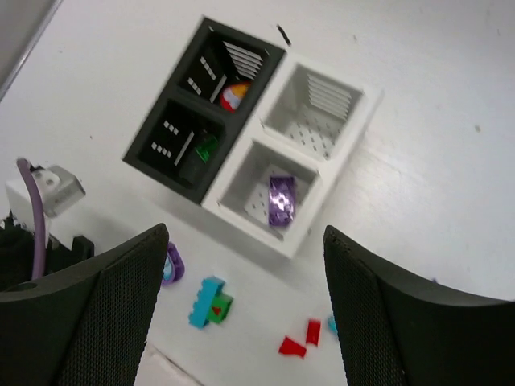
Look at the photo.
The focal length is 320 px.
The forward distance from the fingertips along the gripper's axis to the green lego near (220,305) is 7 cm.
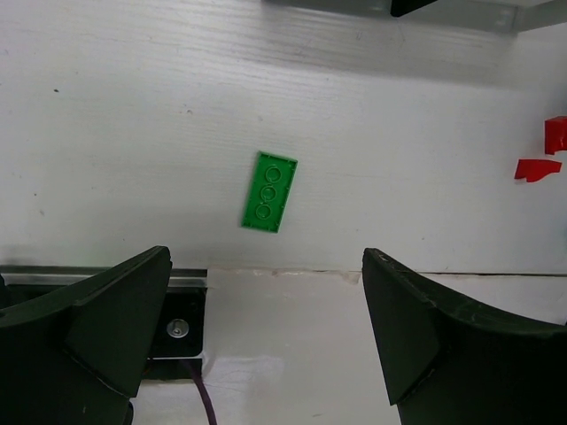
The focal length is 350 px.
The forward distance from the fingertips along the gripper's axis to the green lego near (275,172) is 13 cm.
